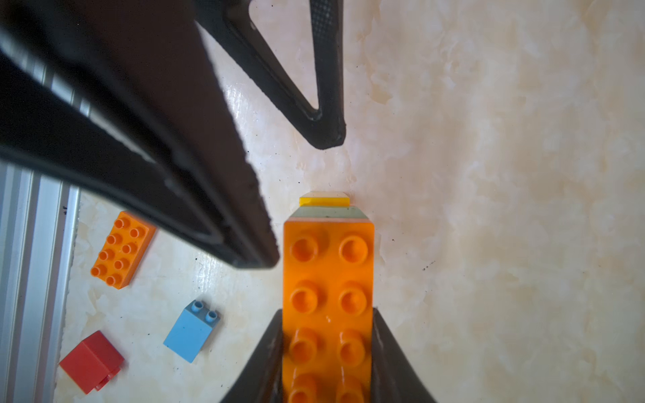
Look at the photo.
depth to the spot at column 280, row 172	21.8cm
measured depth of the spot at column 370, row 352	7.1cm
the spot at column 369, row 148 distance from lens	21.6cm
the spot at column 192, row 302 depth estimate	22.2cm
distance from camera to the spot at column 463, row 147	21.6cm
